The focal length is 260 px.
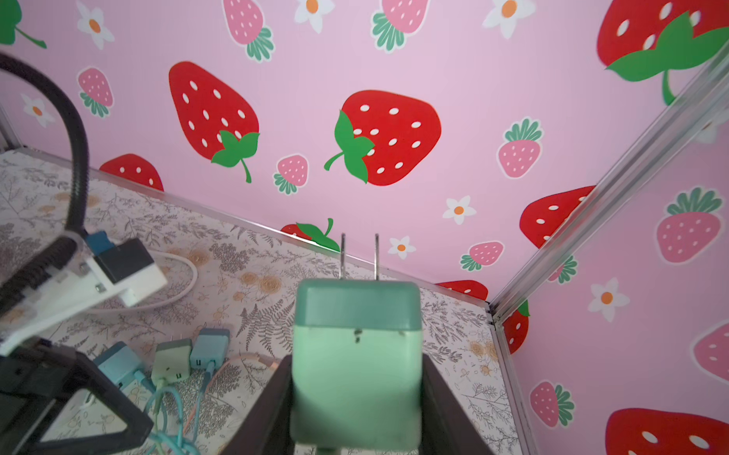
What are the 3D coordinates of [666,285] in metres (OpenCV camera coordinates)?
(0.414, 0.074, 0.373)

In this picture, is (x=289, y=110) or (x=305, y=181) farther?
(x=305, y=181)

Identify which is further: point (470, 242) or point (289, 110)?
point (470, 242)

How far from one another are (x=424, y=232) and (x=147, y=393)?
1.688ft

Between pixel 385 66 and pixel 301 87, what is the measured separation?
147 millimetres

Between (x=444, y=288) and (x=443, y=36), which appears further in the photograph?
(x=444, y=288)

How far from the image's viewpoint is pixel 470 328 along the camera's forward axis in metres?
0.572

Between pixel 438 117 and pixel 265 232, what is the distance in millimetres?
424

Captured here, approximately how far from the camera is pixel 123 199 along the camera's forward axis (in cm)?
54.2

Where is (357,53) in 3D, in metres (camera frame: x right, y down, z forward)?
(-0.012, -0.256, 0.410)

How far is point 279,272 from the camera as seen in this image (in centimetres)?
52.9

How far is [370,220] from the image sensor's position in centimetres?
58.0

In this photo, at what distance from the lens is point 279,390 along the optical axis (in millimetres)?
77

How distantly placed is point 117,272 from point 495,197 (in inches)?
21.61

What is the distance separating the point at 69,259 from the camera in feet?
0.535

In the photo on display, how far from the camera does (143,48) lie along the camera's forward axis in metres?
0.445

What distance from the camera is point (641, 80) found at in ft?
1.263

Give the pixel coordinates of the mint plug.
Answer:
(357,350)
